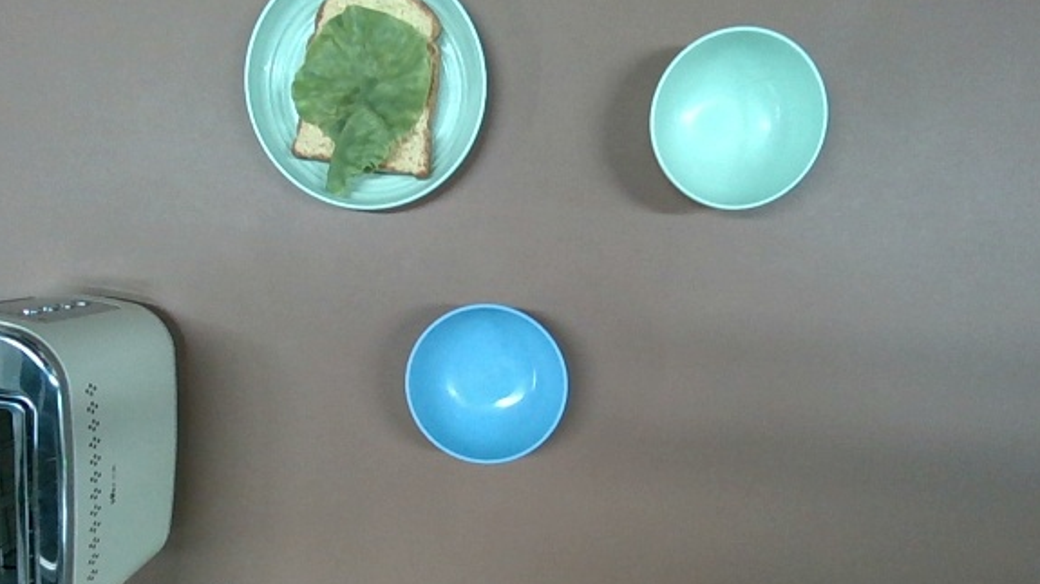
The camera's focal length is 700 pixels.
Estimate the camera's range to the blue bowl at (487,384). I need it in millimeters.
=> Approx. 629 mm
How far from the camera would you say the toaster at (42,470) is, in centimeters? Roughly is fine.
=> Approx. 48 cm
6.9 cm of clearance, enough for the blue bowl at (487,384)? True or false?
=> False
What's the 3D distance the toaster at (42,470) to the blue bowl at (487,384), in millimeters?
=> Approx. 346 mm
